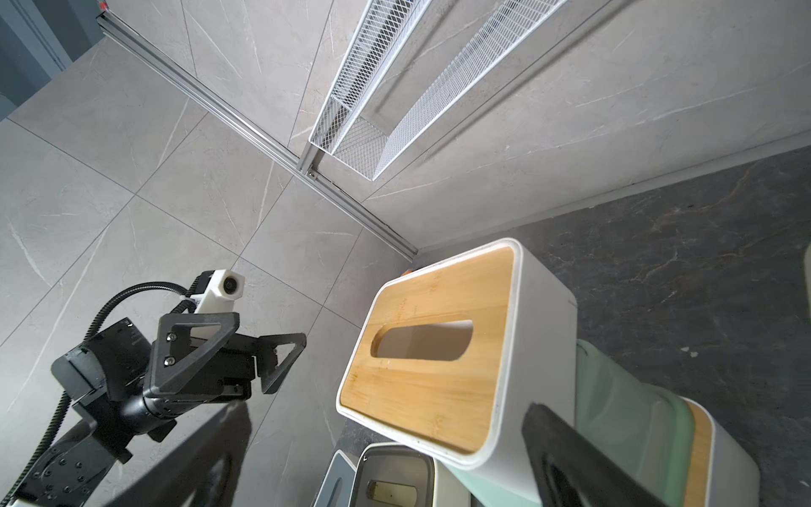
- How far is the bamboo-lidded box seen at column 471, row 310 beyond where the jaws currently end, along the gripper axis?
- Around 8.2 cm forward.
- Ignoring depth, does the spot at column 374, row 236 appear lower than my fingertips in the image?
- No.
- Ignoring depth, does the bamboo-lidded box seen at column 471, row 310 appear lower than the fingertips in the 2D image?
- No.
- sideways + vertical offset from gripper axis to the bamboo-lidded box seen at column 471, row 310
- Move 4.9 cm to the right and 2.1 cm down.
